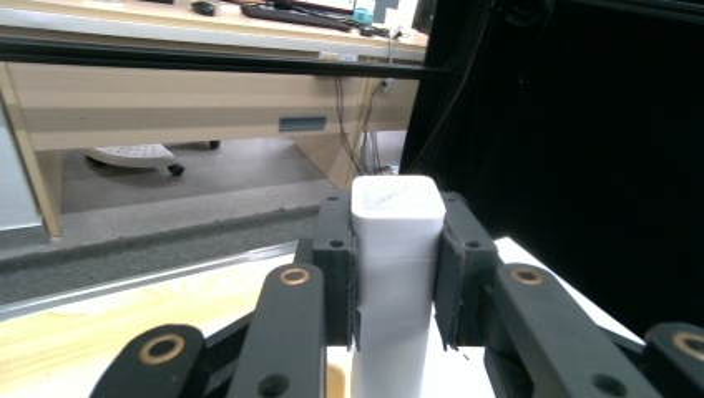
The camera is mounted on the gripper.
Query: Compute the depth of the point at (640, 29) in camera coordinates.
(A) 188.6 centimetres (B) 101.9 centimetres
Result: (B)
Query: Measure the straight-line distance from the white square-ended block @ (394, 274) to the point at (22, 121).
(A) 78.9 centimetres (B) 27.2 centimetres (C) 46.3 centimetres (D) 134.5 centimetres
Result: (D)
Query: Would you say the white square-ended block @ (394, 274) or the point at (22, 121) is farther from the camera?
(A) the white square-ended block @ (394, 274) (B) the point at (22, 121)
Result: (B)
